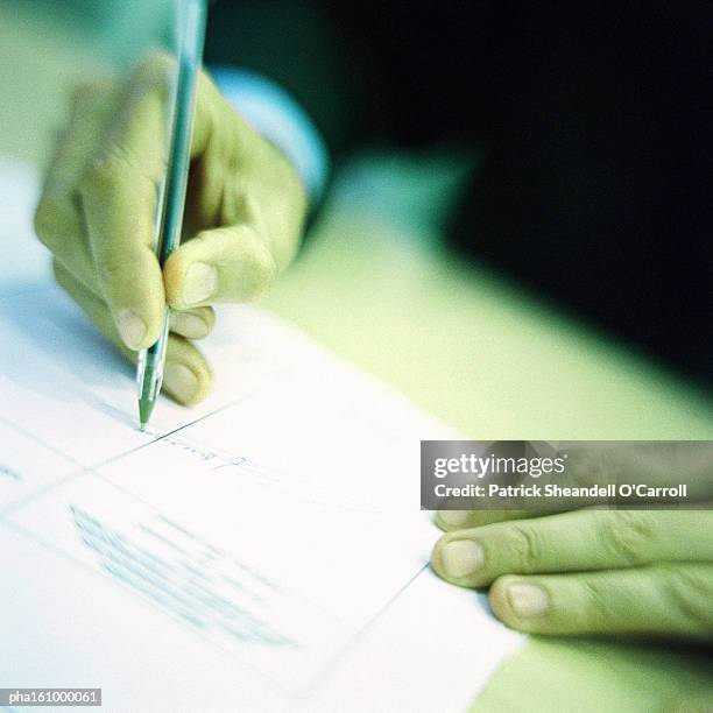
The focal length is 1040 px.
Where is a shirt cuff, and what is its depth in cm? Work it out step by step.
Position in the image: (279, 122)
Edge pixels: (227, 66), (326, 179)
Apparent span = sqrt((326 - 227)^2 + (179 - 66)^2) = 150 px
Actual span: about 5.3 cm
Depth = focal length * actual span / apparent span = 1040 * 5.3 / 150 = 36.7 cm
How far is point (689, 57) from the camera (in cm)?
36.6
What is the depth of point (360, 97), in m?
0.39
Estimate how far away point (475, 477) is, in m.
0.23
